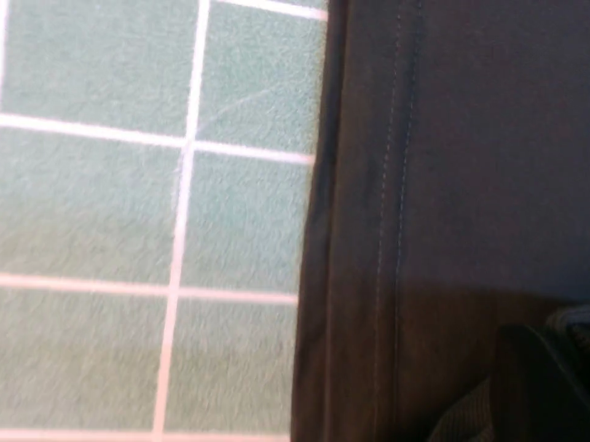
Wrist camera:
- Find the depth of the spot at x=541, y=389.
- 0.088 meters
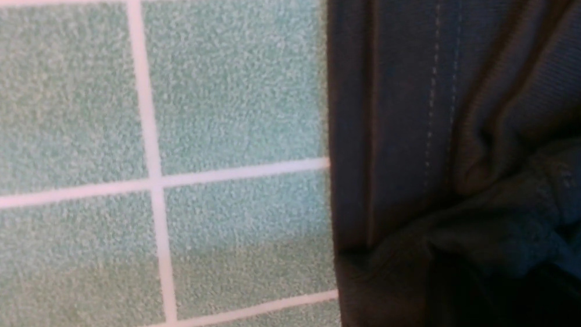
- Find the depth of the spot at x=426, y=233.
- 0.122 meters
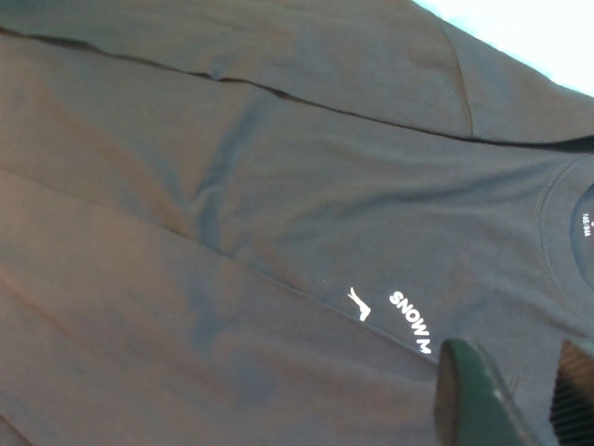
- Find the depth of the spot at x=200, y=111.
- 0.460 meters
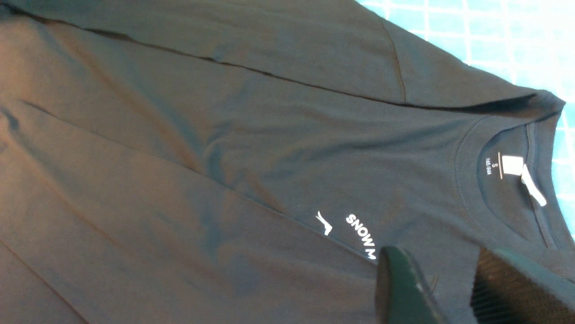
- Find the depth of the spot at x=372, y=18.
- 0.497 meters
